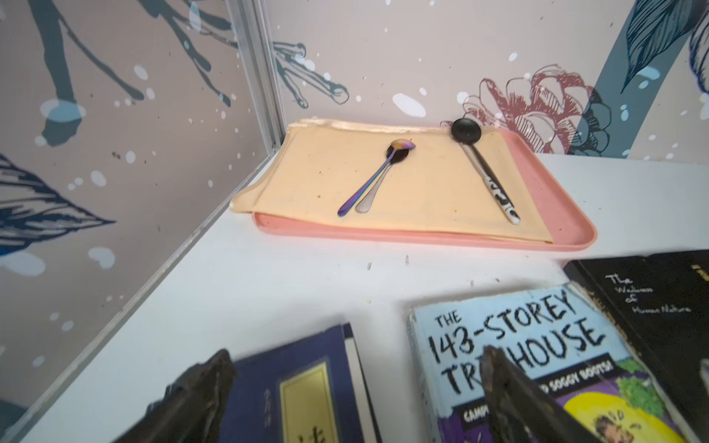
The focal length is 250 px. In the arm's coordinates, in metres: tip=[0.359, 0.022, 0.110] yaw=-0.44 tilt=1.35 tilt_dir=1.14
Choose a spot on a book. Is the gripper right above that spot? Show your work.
Book: pixel (555, 336)
Where the gripper would land: (356, 398)
Offset right in the picture ~ 0.138 m
Offset up in the picture ~ 0.043 m
Picture right, in the arm's axes = (cos(yaw), sin(yaw)) = (cos(-0.44), sin(-0.44)) = (0.905, -0.426)
Picture up, in the arm's axes = (-sin(yaw), cos(yaw)) = (0.426, 0.905)
Move = offset right * picture right + offset up * picture up = 0.138 * (0.905, -0.426) + 0.043 * (0.426, 0.905) = (0.143, -0.020) m
Target = tip + move = (0.359, 0.022) + (0.143, -0.020) = (0.502, 0.002) m
Distance to move = sqrt(0.143**2 + (-0.020)**2) = 0.144 m
Lined up (within 0.02 m)? 0.144 >= 0.02, so no
